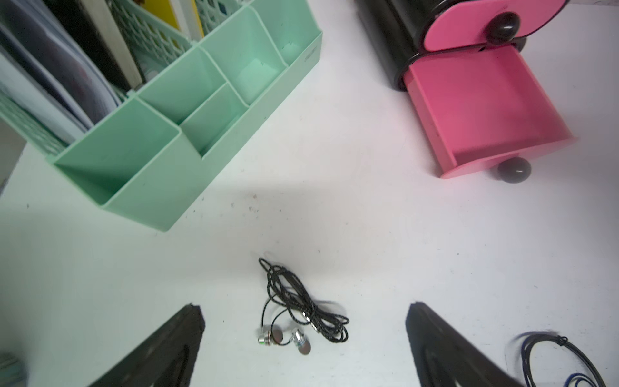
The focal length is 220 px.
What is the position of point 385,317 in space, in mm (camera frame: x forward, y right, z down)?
(226, 83, 123)

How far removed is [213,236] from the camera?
24.6 cm

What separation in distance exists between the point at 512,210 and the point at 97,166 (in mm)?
463

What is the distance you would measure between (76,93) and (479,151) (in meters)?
0.45

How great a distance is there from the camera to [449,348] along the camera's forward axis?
0.225 ft

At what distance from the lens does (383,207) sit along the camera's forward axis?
26.7 centimetres

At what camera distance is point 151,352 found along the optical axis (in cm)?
6.8

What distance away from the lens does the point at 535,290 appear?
9.53 inches

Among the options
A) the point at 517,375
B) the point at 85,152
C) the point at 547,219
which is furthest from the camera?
the point at 547,219

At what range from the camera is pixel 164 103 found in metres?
0.23

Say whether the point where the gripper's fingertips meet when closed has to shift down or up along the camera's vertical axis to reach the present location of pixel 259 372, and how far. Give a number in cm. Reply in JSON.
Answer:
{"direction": "down", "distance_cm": 11.0}

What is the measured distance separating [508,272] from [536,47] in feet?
1.31

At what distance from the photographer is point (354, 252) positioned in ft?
0.81

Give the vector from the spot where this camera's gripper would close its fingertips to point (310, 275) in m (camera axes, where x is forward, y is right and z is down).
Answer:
(0.142, 0.006, 0.036)

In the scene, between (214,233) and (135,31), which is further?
(135,31)

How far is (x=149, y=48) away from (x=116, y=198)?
0.24 meters

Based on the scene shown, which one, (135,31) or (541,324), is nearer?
(541,324)

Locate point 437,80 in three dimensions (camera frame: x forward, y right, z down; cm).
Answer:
(32.5, 19.8, -15.5)

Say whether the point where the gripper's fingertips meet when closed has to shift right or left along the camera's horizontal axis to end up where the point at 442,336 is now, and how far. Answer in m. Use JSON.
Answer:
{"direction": "right", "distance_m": 0.046}

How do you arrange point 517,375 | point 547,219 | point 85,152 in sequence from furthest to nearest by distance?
point 547,219 → point 517,375 → point 85,152

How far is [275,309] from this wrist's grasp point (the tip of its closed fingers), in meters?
0.15

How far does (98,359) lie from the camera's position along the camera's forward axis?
202 millimetres

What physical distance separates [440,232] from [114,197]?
325 mm

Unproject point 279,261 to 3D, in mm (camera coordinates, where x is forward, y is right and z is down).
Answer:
(240, -29, 73)

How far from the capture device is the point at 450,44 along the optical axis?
0.877 ft

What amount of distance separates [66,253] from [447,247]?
1.383ft
